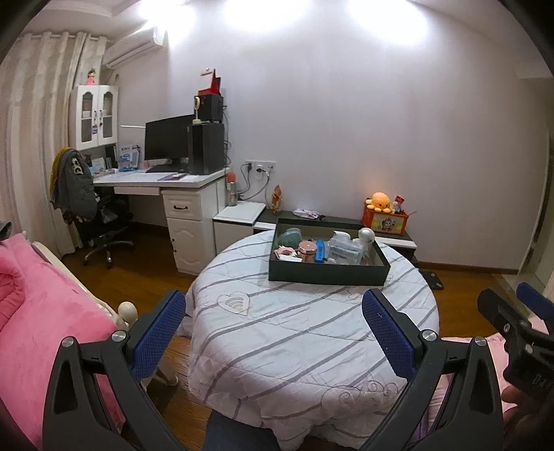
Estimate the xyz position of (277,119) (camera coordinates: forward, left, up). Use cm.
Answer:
(146.7, -4.5, 82.2)

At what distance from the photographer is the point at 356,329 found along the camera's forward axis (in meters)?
0.331

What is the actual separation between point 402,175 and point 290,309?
5.111ft

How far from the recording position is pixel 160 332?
77 mm

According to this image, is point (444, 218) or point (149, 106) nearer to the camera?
point (444, 218)

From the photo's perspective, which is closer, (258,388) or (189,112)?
(258,388)

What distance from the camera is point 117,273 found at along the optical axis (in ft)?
4.664

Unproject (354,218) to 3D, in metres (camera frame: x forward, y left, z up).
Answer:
(1.652, -0.677, 0.079)

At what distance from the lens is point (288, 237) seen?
22.31 inches

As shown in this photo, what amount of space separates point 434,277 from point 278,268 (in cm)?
183.6

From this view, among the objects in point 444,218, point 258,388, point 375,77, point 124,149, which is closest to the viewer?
point 258,388

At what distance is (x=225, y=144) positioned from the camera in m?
1.610

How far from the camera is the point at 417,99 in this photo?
114.3 cm

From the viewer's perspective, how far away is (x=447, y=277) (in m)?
1.491

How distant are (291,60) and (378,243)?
1.477 meters

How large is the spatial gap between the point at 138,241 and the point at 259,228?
1.401 metres

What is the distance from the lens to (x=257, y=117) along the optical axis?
4.882ft

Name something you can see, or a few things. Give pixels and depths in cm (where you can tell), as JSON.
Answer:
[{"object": "monitor", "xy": [166, 142], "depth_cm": 153.1}, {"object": "clear plastic box", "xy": [345, 249]}, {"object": "dark green tray", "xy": [327, 274], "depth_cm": 44.3}, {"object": "blue bar", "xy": [322, 250], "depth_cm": 55.9}, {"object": "office chair", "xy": [100, 222], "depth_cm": 139.1}, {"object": "striped white cloth", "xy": [305, 330], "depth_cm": 33.7}]
